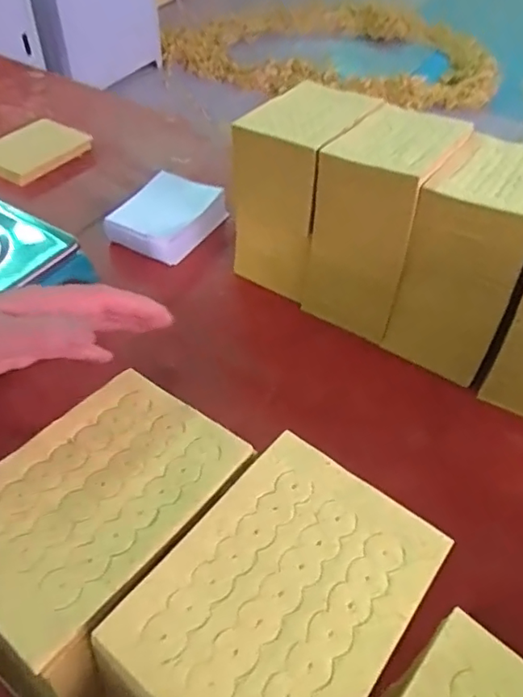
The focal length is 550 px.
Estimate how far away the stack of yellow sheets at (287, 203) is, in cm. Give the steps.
Edge pixels: (319, 84), (239, 276)
Real size ≈ 28.1 cm
Apparent size = √((319 - 239)² + (276 - 84)²) = 208 px
Depth = focal length · real size / apparent size = 550 · 28.1 / 208 = 74.3 cm
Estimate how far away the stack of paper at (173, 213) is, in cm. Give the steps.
Edge pixels: (104, 232), (224, 191)
Real size ≈ 19.4 cm
Apparent size = √((224 - 104)² + (232 - 191)²) = 127 px
Depth = focal length · real size / apparent size = 550 · 19.4 / 127 = 84.0 cm
